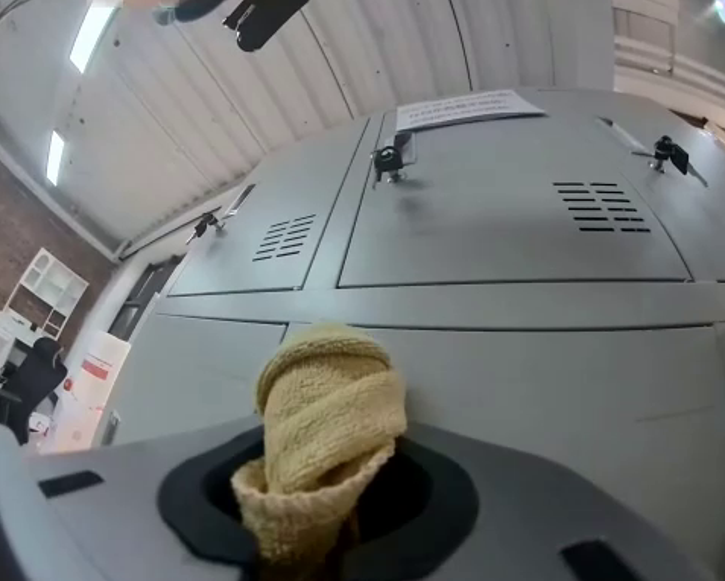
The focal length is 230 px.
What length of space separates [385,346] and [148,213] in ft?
11.349

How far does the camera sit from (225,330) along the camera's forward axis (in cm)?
18.2

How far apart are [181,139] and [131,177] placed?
1.040 m

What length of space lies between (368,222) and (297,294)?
0.089 meters

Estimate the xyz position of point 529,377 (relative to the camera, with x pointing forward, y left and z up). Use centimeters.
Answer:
(9.7, -8.2, -4.0)

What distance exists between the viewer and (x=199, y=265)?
281mm

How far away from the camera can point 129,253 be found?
100.65 inches

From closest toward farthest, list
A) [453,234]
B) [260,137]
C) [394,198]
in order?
[453,234]
[394,198]
[260,137]

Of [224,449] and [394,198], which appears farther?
[394,198]

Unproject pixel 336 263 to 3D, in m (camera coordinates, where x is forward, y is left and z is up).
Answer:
(0.185, 0.021, 0.022)

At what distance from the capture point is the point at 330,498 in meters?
0.054

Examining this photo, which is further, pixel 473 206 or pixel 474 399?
pixel 473 206

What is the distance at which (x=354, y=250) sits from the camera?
188 millimetres

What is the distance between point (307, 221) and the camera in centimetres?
24.0

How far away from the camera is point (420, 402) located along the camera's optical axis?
107 millimetres

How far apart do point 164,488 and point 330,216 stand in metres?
0.236

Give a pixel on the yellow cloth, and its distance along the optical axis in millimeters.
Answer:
(321,422), 66 millimeters

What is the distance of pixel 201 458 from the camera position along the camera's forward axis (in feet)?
0.178
